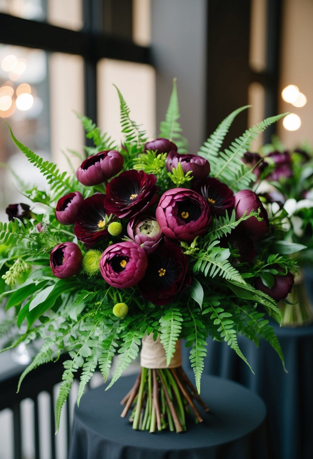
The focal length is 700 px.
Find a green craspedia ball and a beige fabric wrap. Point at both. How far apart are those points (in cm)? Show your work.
Green craspedia ball: at (91, 262), depth: about 95.4 cm
Beige fabric wrap: at (158, 354), depth: about 104.8 cm
Difference across the image: about 16.7 cm
Depth difference = 104.8 - 95.4 = 9.4 cm
Distance = sqrt(difference across the image^2 + depth difference^2) = sqrt(16.7^2 + 9.4^2) = 19.2 cm
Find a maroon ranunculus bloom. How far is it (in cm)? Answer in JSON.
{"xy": [164, 274], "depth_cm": 95.0}
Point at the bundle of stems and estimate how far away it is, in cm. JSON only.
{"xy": [162, 401], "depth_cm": 105.6}
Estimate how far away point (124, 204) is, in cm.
95.6
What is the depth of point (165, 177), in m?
1.003
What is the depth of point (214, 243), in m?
0.937
